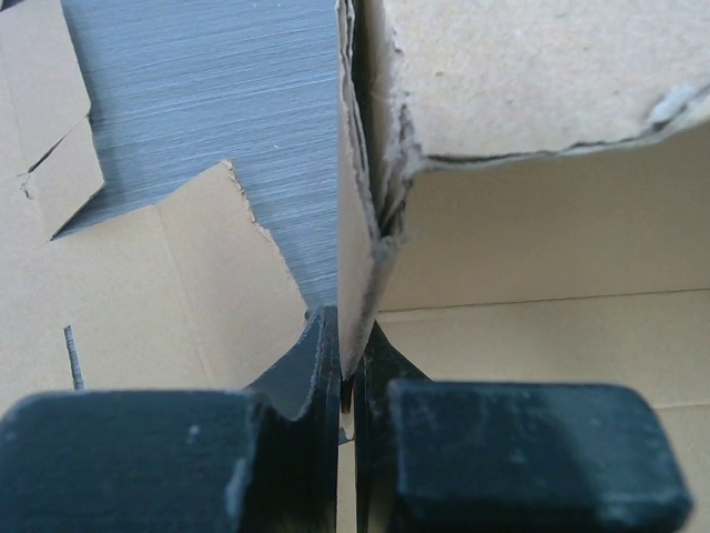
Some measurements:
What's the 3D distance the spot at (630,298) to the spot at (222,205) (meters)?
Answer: That's roughly 0.242m.
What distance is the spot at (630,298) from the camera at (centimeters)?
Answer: It's roughly 24.0cm from the lens.
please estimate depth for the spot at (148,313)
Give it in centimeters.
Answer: Depth: 24.3cm.
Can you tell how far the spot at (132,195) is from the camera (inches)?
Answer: Roughly 11.0in from the viewpoint.
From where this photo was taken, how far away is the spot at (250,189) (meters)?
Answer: Close to 0.281m.
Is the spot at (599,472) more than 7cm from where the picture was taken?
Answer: No
